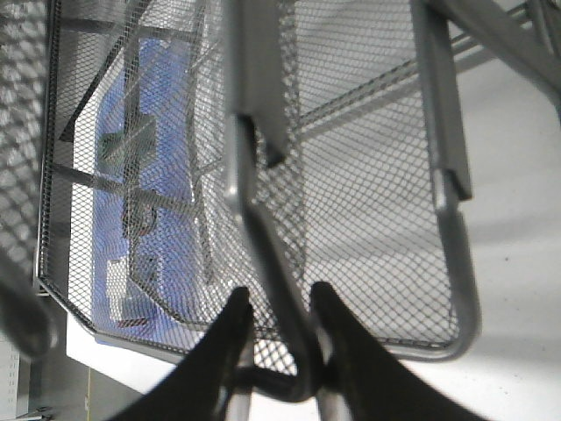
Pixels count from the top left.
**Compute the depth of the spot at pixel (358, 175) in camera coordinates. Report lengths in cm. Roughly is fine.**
22

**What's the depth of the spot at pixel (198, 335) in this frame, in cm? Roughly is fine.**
23

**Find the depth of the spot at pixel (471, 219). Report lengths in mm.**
181

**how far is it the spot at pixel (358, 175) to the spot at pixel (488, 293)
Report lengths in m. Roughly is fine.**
0.08

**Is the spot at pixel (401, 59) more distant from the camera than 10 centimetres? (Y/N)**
Y.

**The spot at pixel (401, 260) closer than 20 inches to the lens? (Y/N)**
Y.

